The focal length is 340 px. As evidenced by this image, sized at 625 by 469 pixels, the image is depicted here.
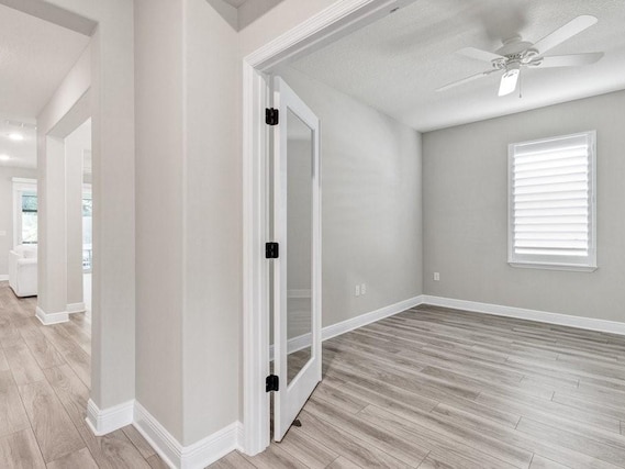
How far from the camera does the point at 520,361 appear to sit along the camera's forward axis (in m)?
2.98

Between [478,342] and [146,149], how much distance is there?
344cm

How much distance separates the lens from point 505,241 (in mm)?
4489

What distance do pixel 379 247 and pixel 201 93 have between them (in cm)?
315

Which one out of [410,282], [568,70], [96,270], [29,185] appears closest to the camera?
[96,270]

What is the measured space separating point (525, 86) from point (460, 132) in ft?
4.23

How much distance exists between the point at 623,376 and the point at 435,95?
306 centimetres

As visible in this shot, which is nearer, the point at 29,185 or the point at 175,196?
the point at 175,196

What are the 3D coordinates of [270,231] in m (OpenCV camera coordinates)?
(-0.22, -0.02, 1.81)

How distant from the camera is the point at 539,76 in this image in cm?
336

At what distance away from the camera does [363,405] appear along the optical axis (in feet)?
7.28

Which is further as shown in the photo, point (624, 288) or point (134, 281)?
point (624, 288)

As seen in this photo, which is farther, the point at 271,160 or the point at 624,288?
the point at 624,288

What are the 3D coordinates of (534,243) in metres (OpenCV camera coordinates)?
(2.76, 0.11, 4.26)

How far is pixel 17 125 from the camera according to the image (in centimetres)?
468

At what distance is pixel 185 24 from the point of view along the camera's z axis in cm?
156

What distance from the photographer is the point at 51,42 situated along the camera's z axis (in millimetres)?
2596

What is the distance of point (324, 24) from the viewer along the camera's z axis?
4.48ft

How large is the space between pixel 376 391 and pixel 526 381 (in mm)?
1184

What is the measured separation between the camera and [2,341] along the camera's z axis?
3.40 meters

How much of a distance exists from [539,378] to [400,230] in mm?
2465

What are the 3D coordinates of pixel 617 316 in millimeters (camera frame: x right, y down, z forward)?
(3343, 902, 3767)

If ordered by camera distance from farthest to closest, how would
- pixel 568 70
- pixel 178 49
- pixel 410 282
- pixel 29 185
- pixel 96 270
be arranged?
pixel 29 185
pixel 410 282
pixel 568 70
pixel 96 270
pixel 178 49
